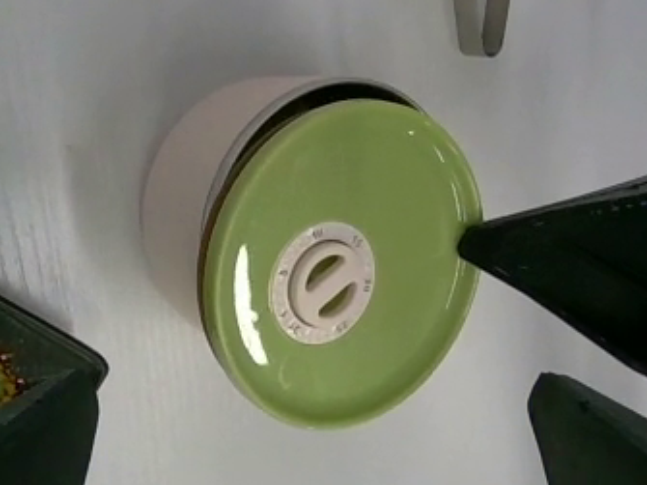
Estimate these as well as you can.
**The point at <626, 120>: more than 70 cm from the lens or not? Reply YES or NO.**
NO.

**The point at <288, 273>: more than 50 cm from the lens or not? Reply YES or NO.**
NO.

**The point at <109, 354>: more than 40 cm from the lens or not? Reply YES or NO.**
NO.

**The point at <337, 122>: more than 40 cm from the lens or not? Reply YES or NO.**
NO.

